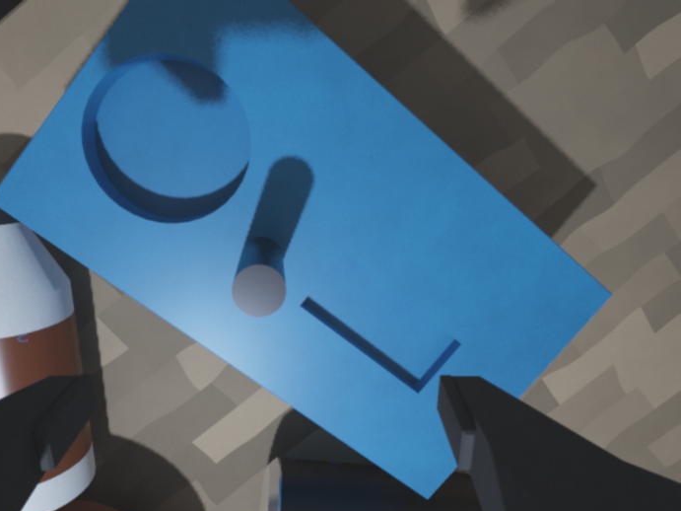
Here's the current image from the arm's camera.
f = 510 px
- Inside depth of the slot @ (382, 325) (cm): 0.7cm
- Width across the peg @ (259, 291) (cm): 1.5cm
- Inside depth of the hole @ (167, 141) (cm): 1.3cm
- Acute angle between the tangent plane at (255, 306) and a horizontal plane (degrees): 0 deg
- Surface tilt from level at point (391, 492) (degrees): 77 deg
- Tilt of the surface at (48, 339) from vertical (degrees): 32 deg
